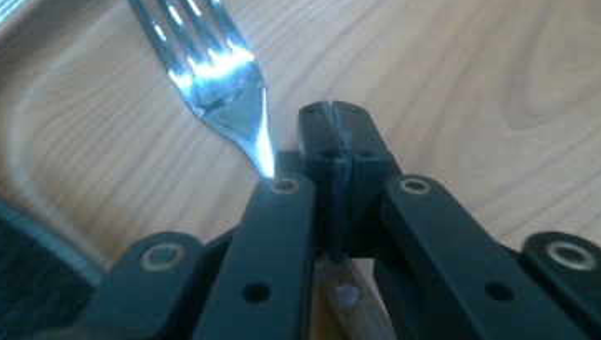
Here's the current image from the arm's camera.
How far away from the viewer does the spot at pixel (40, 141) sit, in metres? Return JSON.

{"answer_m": 0.10}

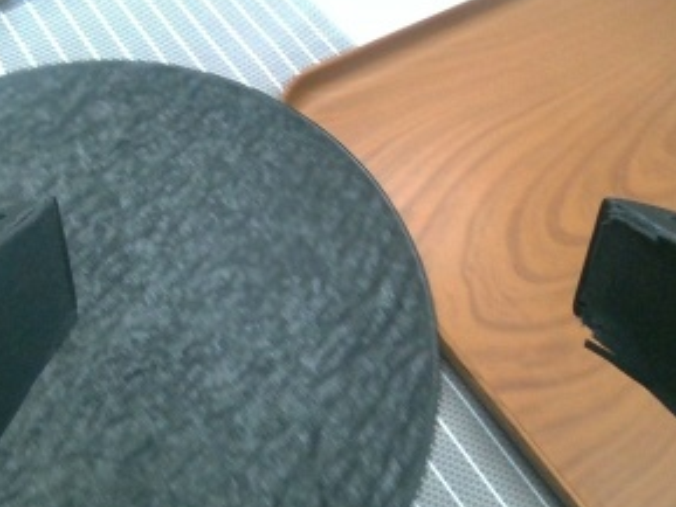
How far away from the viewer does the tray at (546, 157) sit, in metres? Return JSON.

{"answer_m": 0.25}

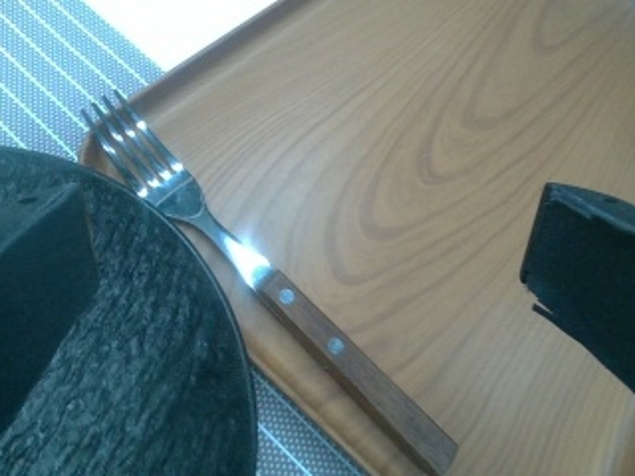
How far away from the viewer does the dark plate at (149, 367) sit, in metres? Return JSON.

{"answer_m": 0.15}

